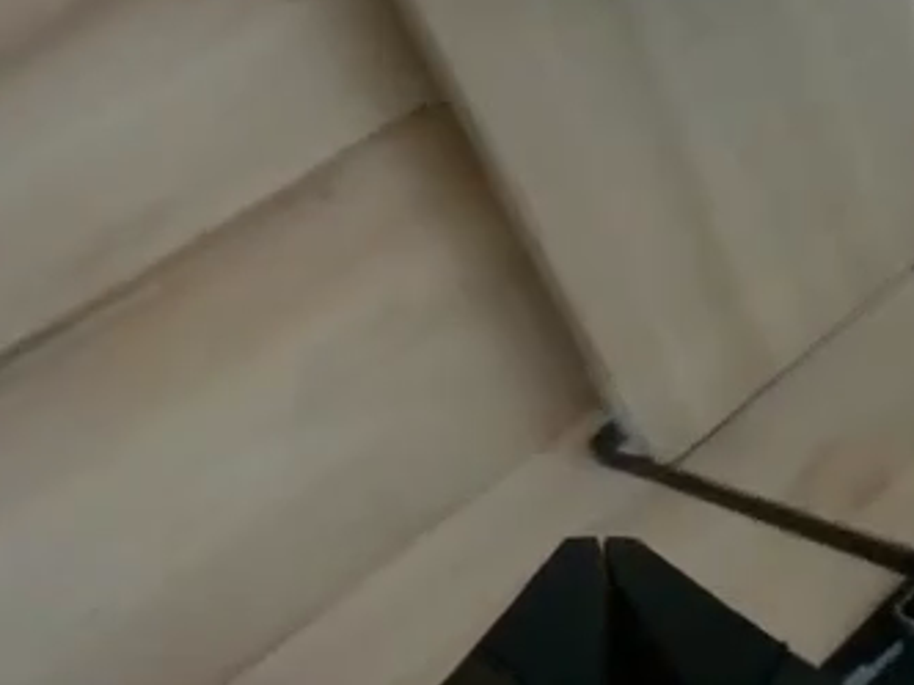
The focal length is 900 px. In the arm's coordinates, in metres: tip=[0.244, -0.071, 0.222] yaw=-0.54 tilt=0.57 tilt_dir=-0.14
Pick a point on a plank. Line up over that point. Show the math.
Plank: pixel (689, 78)
Spot straight below the gripper: (211, 409)
Gap right in the picture ≈ 0.165 m
Gap up in the picture ≈ 0.118 m
Picture right, in the arm's axes = (cos(yaw), sin(yaw)) = (cos(-0.54), sin(-0.54)) = (0.858, -0.514)
Picture up, in the arm's axes = (-sin(yaw), cos(yaw)) = (0.514, 0.858)
Move = gap right × picture right + gap up × picture up = 0.165 × (0.858, -0.514) + 0.118 × (0.514, 0.858) = (0.202, 0.016) m
Goal = tip + move = (0.244, -0.071) + (0.202, 0.016) = (0.446, -0.055) m
Distance to move = √(0.202² + 0.016²) = 0.203 m
Lined up before the move (within 0.02 m)? 0.203 ≥ 0.02, so no
